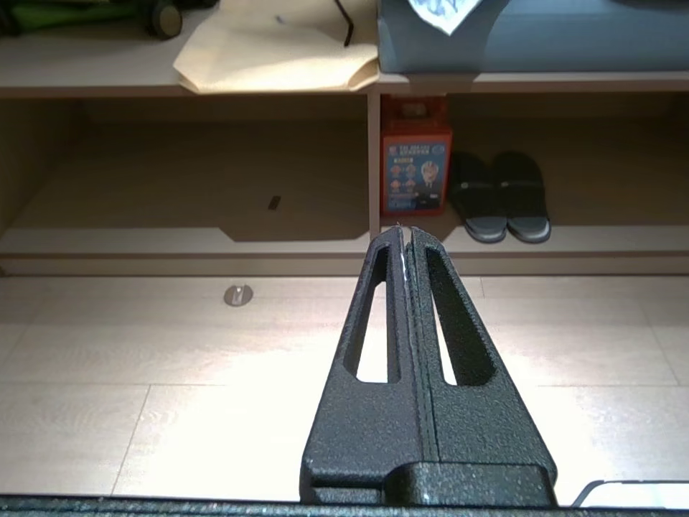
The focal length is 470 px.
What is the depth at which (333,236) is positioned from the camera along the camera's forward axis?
962 mm

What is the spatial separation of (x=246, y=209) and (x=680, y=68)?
2.663 feet

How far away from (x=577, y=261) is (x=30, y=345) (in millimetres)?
1077

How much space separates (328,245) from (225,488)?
0.467m

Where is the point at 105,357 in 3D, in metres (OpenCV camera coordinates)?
(-0.443, 0.184, 0.877)

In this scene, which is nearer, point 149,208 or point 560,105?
point 149,208

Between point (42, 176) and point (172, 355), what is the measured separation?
23.53 inches

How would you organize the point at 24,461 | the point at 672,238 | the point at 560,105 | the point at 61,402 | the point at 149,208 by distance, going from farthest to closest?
1. the point at 560,105
2. the point at 149,208
3. the point at 672,238
4. the point at 61,402
5. the point at 24,461

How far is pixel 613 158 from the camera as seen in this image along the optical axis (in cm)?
109.7

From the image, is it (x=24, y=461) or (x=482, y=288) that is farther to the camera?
(x=482, y=288)

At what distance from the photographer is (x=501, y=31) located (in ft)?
2.075

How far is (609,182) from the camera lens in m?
1.040

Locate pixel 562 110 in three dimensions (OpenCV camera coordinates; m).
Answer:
(0.578, -0.394, 1.219)

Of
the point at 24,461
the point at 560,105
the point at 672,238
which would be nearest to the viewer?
the point at 24,461

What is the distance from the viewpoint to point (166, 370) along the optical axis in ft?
2.793

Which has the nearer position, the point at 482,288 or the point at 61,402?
the point at 61,402

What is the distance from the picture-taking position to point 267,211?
102.4 centimetres

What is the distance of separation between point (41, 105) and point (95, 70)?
51.1 cm

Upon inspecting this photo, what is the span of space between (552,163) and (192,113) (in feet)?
3.076

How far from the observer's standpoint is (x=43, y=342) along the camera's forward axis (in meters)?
0.908

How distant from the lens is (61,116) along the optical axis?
3.908 feet

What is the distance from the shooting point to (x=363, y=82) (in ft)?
2.175

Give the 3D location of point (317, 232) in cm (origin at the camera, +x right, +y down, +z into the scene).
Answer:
(-5.5, -5.4, 97.4)
